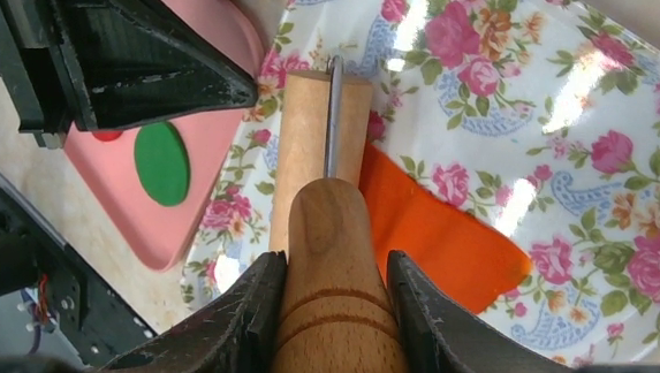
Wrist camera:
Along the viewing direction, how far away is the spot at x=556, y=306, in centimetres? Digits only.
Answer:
20.4
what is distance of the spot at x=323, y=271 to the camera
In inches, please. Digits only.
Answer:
4.6
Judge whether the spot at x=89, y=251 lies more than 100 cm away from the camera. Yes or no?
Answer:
no
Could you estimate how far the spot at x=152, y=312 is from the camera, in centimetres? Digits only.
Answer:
43.3
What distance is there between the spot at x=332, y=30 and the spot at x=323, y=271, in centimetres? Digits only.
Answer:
16.1
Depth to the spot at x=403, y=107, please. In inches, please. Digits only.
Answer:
9.0
